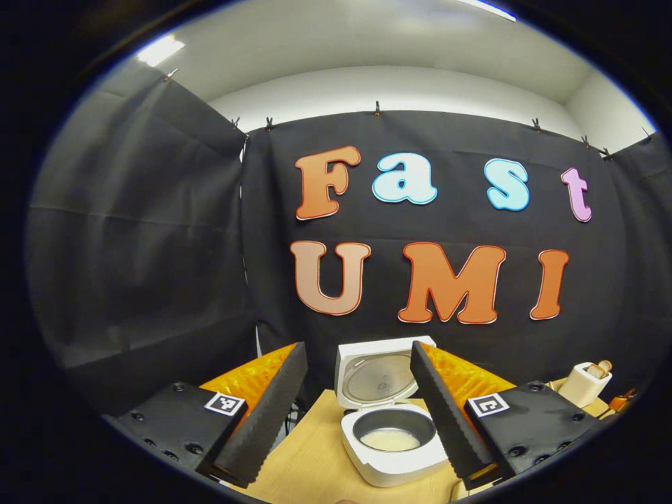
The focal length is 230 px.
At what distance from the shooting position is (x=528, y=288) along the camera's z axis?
55.3 centimetres

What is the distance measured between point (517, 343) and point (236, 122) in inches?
67.89

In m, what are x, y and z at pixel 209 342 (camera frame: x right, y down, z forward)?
(-0.449, 0.352, 0.633)

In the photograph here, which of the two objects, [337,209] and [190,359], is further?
[337,209]

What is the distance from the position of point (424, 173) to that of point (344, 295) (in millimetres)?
577

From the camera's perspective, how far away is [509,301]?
57.9cm

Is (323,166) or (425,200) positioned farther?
(323,166)

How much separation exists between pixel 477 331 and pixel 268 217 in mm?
984

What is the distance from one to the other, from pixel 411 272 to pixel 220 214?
0.794m

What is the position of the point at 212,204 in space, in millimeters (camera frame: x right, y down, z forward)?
(-508, -221, 798)

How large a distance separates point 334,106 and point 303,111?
0.164m

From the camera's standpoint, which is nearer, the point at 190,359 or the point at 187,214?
the point at 190,359

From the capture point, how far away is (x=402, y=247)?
722 millimetres

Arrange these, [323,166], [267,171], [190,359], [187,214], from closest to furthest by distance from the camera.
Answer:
[190,359], [187,214], [323,166], [267,171]

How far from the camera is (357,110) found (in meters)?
0.830

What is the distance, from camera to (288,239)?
90.9 centimetres

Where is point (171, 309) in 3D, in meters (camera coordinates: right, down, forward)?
(-0.508, 0.195, 0.530)

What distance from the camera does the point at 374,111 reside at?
790 mm

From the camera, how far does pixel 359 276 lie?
2.550 ft

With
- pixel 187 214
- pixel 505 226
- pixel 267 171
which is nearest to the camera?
pixel 505 226

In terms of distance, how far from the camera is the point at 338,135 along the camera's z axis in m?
0.840

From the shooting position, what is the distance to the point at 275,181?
94.6 cm

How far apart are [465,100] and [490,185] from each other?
509mm
